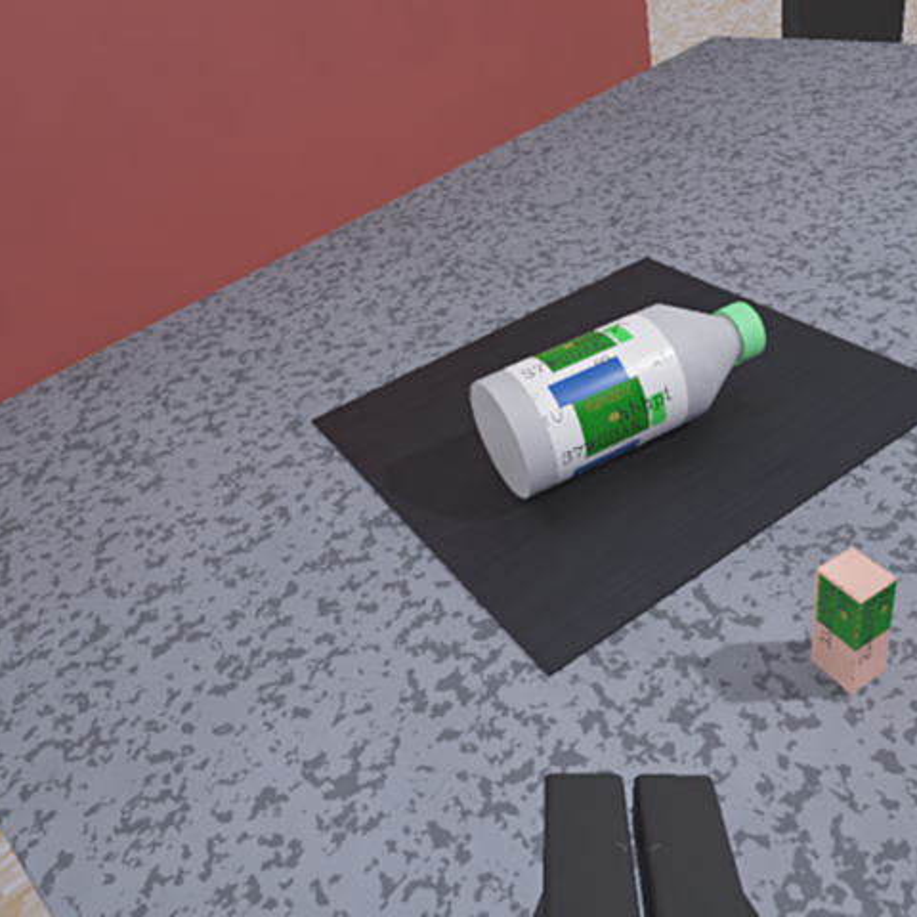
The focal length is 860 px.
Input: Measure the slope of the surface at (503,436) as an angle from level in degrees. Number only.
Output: 90
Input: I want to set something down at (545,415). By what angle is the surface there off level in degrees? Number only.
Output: 49
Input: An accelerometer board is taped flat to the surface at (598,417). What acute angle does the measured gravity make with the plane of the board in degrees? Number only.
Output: 20
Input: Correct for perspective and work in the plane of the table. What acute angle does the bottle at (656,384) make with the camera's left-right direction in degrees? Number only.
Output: 24
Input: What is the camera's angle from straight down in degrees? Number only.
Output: 53
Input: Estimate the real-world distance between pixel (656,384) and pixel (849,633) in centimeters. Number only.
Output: 15
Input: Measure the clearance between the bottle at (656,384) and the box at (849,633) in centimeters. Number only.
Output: 13
